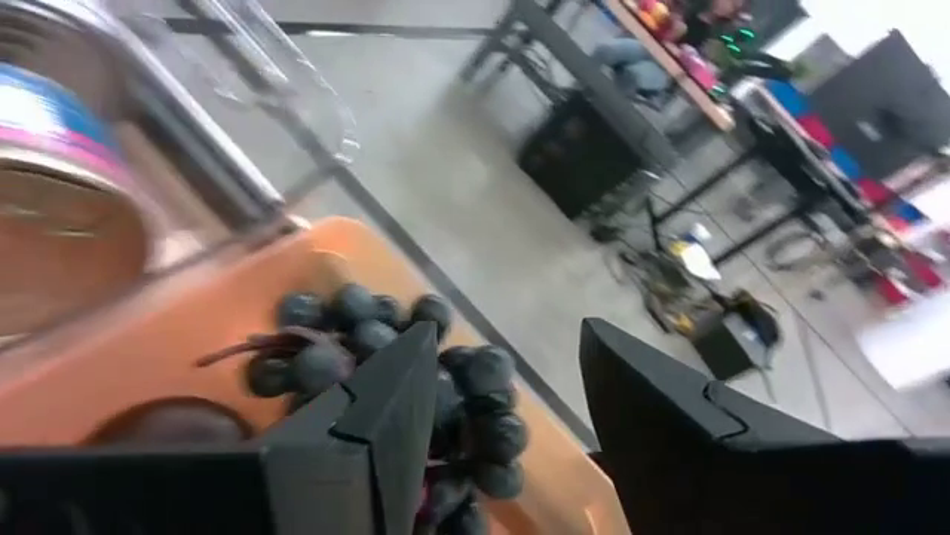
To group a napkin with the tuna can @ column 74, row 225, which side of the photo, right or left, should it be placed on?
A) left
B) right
A
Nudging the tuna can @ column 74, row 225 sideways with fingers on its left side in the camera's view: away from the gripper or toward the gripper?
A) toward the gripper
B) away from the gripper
A
